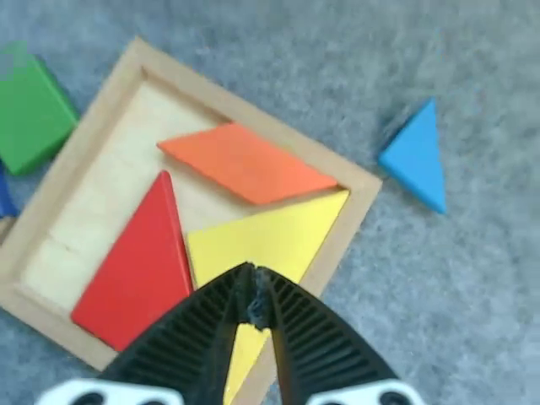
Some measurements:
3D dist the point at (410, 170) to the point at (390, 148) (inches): 0.5
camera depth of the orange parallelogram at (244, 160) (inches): 7.0
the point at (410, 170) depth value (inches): 6.9
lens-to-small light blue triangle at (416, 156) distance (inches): 6.9
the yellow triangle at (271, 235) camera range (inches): 6.9
